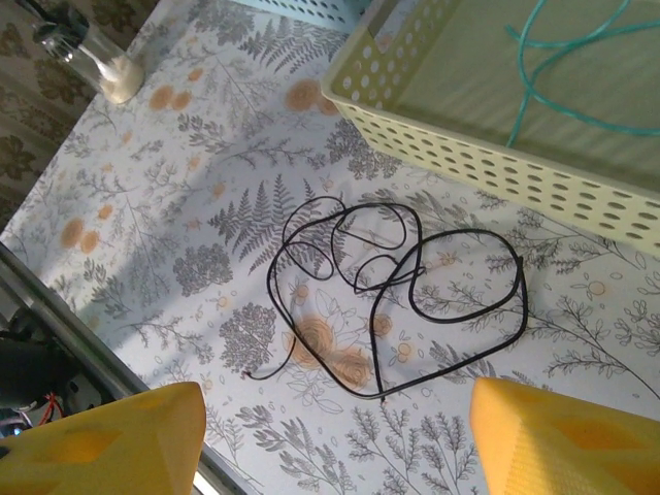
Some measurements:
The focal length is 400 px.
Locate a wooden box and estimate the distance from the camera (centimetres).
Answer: The camera can't see the wooden box from here.
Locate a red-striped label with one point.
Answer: I'd need a view that shows the red-striped label, and this one doesn't.
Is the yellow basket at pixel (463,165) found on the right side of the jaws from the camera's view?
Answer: yep
